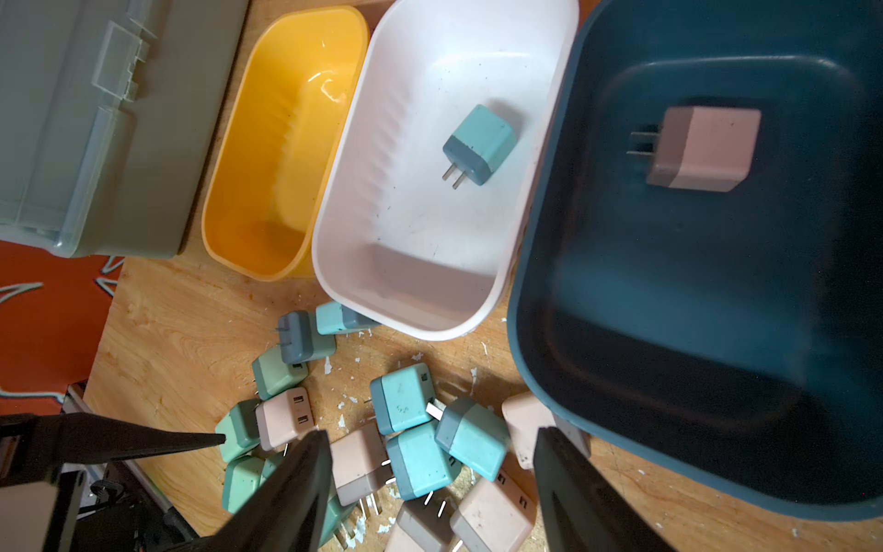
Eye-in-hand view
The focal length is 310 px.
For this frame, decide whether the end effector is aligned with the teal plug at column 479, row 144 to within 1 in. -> No.
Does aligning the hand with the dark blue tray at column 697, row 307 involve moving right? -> Yes.
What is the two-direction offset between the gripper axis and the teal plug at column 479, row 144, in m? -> 0.04 m right / 0.06 m up.
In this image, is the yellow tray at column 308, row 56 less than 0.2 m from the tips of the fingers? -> No.
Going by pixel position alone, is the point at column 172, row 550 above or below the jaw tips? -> Below.
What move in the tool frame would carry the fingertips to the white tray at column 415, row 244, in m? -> 0.02 m left / 0.02 m down / 0.20 m forward.
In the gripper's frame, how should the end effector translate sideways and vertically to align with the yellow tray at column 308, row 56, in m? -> 0.15 m left / 0.13 m up.
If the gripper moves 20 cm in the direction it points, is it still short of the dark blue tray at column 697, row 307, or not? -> No.
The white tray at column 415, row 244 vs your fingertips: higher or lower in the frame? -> Higher.
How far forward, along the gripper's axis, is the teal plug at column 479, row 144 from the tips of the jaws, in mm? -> 196 mm.
